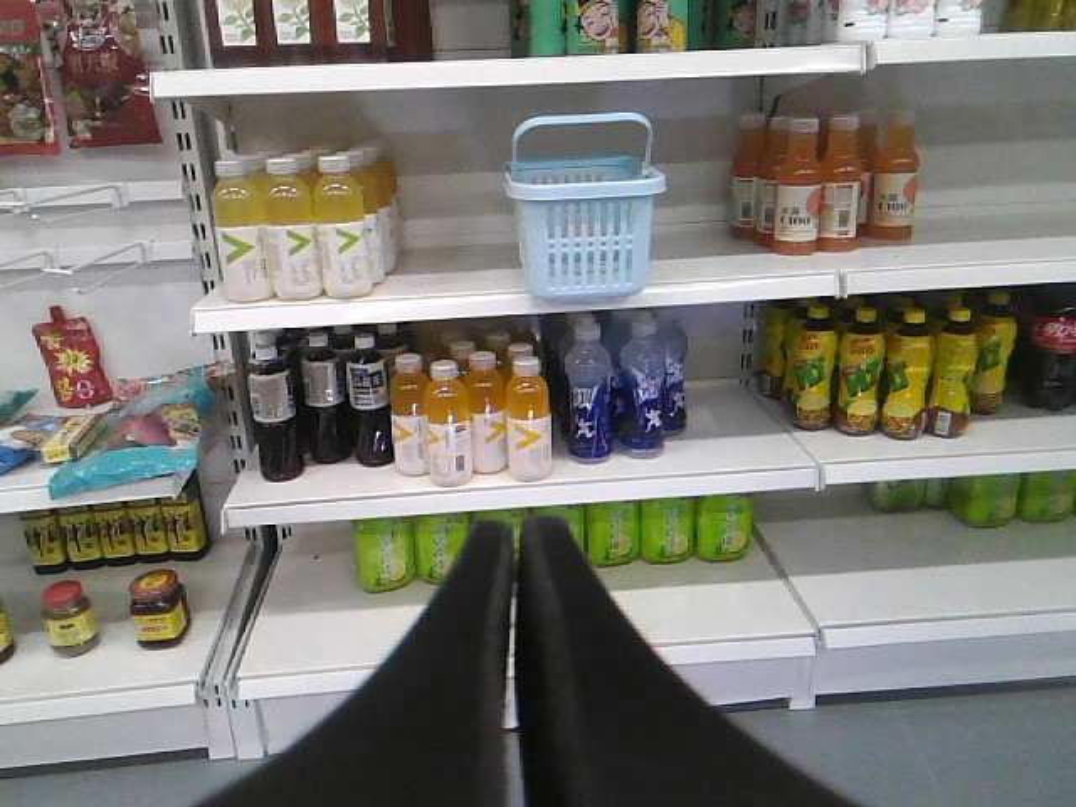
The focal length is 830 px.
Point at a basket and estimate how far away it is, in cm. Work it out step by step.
Location: (584, 210)
Edges: (516, 210), (653, 203)
Span in the image = √((653 - 516)² + (210 - 203)²) = 137 px
Physical span ≈ 16.1 cm
Distance from the camera = focal length · physical span / span in the image = 830 · 16.1 / 137 = 97.5 cm
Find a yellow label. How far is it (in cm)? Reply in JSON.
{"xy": [73, 631], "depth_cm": 127.7}
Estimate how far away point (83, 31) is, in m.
1.23
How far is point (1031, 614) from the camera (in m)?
1.30
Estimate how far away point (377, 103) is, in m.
1.29
